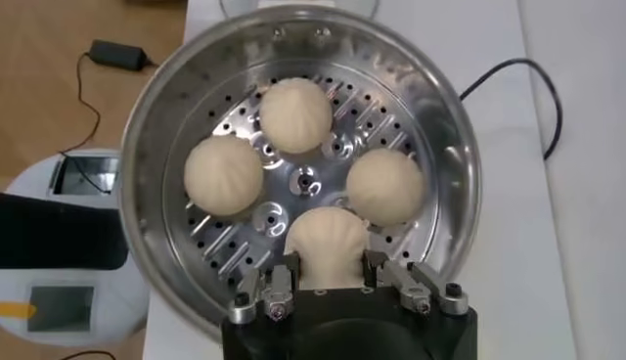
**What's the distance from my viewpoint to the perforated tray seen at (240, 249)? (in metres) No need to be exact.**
Looks like 0.31 metres.

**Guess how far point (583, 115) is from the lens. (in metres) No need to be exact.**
Close to 0.49 metres.

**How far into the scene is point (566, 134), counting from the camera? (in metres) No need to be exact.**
About 0.48 metres from the camera.

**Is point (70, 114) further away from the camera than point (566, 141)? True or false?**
true

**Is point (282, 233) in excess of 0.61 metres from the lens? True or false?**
false

